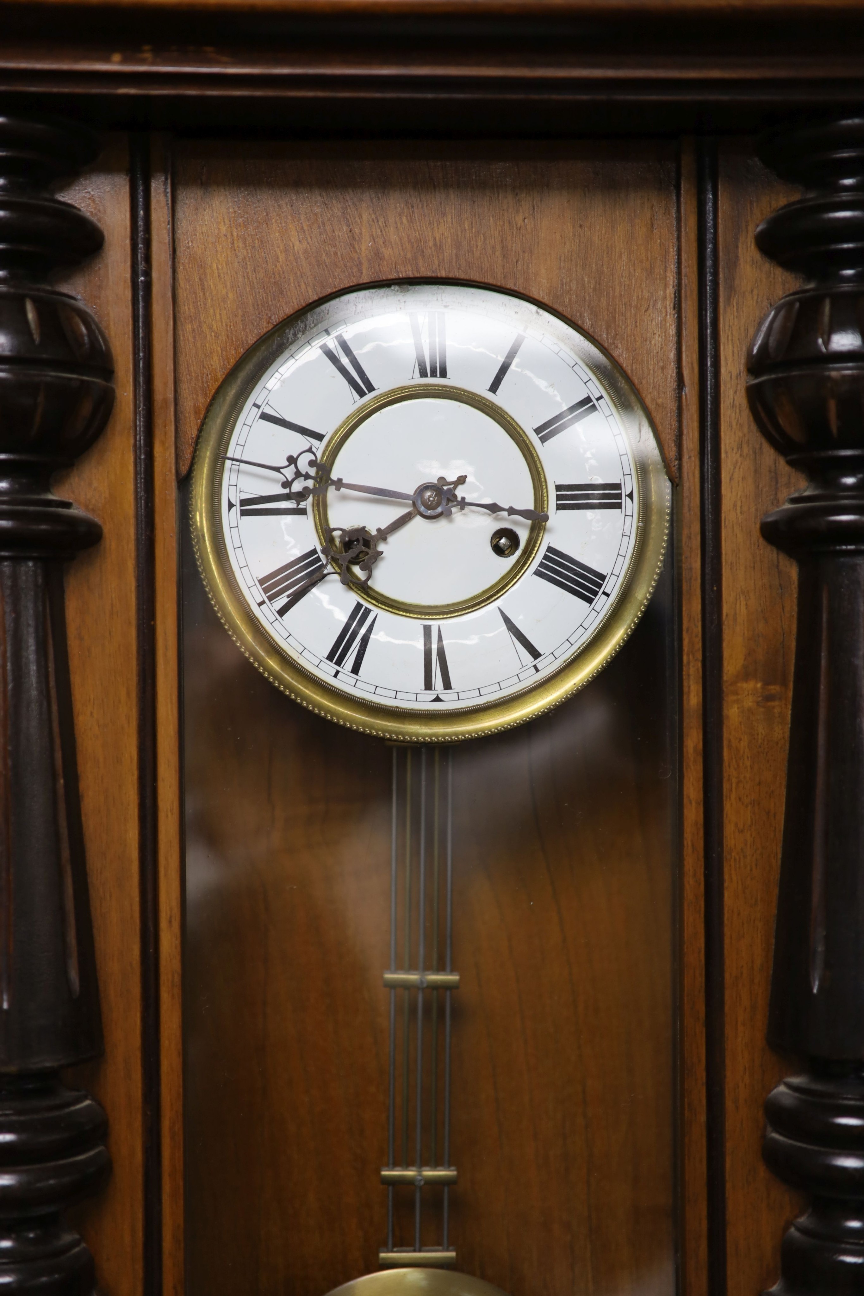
<question>Find the distance between the steel pendulum wire at (391, 1011) and the white enamel clock dial at (430, 508). In cm, please.</question>
<answer>19.9 centimeters</answer>
<question>please estimate depth for the steel pendulum wire at (391, 1011)
In cm, please.</question>
<answer>75.8 centimeters</answer>
<question>From where this photo was taken, how far away is the inner brass ring in cm?</question>
<answer>74.2 centimeters</answer>
<question>How far do you reckon the inner brass ring at (512, 434) is from the pendulum rod at (413, 982) in cm?</question>
<answer>21.9 centimeters</answer>
<question>I'd like the distance from the camera to the pendulum rod at (413, 982). In cm, please.</question>
<answer>75.7 centimeters</answer>
<question>From this vantage point, how far off is the brass bezel at (381, 712) in cm?</question>
<answer>74.2 centimeters</answer>
<question>What distance separates the point at (441, 515) from the camera in cm?</question>
<answer>74.1 centimeters</answer>
<question>What is the depth value of the white enamel clock dial at (430, 508) in cm?</question>
<answer>74.0 centimeters</answer>
